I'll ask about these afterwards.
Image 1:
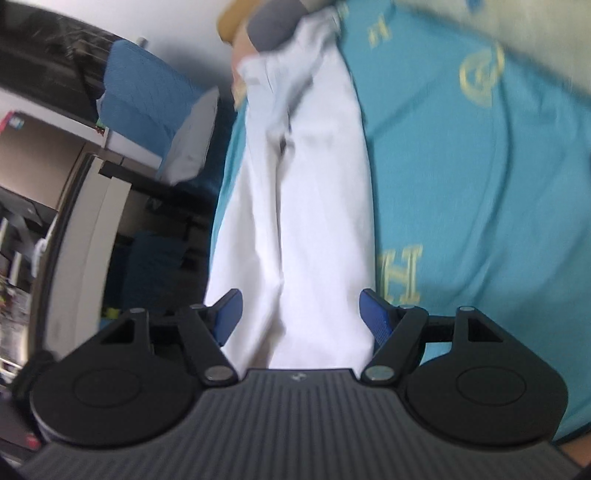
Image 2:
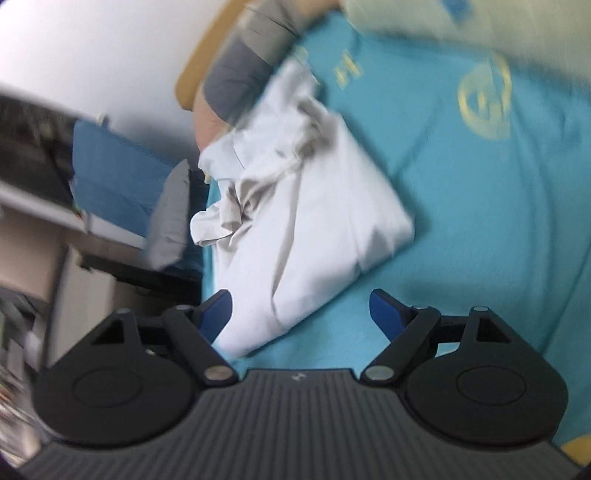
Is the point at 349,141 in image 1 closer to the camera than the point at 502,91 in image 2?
no
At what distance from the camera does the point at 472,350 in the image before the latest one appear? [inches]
about 2.3 inches
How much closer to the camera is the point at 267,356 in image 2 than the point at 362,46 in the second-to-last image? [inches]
3.1 inches
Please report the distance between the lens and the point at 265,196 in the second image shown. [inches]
about 12.6 inches
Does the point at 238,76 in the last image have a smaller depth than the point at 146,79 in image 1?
yes
